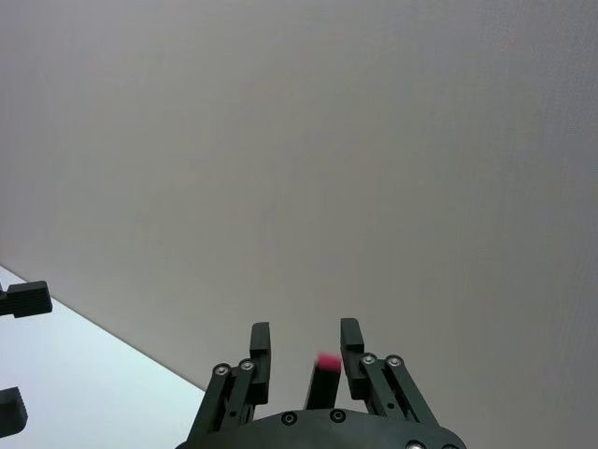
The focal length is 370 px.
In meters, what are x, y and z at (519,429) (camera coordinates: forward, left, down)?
(0.237, -0.145, 0.133)

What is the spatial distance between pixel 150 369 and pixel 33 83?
417 millimetres

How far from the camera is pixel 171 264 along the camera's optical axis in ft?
1.329

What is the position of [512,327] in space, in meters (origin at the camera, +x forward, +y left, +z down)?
(0.229, -0.135, 0.065)

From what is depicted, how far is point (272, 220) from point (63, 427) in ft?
0.908

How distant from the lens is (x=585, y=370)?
0.694 feet

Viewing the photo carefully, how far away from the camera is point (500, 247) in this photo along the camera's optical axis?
22.4 cm

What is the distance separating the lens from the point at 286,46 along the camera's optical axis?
280mm

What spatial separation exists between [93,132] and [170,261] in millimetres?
187

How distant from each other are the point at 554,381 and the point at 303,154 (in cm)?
22.4

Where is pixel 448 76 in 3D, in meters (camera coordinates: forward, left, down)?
(0.223, -0.093, -0.091)

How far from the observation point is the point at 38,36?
47.0 cm

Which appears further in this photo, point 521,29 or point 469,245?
point 469,245

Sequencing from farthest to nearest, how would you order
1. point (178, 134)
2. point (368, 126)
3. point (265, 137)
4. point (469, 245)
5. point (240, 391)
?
point (178, 134) > point (265, 137) > point (368, 126) > point (469, 245) > point (240, 391)

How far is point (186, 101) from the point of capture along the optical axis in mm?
349

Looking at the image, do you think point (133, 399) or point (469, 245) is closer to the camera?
point (469, 245)

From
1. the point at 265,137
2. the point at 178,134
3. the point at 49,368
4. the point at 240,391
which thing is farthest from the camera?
the point at 49,368

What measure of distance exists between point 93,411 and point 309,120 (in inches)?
13.61

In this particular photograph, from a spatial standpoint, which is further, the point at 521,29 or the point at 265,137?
the point at 265,137

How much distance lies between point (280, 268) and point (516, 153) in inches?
7.74

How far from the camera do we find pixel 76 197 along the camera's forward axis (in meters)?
0.488

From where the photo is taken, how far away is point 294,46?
0.906ft

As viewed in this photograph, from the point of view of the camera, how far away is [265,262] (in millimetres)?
331
